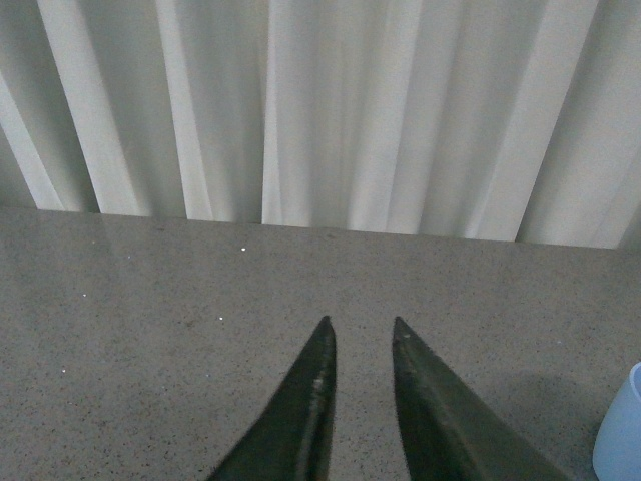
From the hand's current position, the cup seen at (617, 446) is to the right.
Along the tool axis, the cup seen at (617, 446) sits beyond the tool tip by 0.115 m.
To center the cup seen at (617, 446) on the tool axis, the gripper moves 0.227 m right and 0.225 m down.
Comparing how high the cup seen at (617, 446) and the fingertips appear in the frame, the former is lower.
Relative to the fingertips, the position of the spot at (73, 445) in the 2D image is lower.
